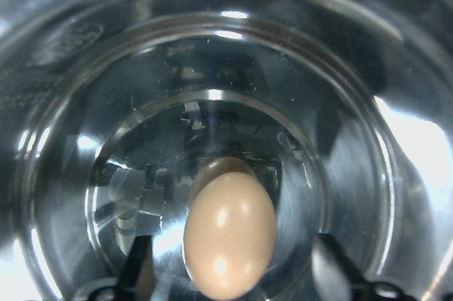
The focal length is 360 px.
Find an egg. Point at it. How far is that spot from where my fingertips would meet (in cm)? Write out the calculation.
Where the fingertips would meet: at (231, 252), depth ~ 16.0 cm
Egg: at (230, 230), depth ~ 15.3 cm
Forward = object depth - fingertip depth = 15.3 - 16.0 = -0.7 cm
Right of the fingertips ~ -0.1 cm
Down from the fingertips ~ -1.2 cm
Straight-line distance = sqrt(forward**2 + right**2 + down**2) = sqrt((-0.7)**2 + (-0.1)**2 + (-1.2)**2) = 1.4 cm
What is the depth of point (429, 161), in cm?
15.1
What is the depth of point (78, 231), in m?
0.197
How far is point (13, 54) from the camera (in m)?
0.119
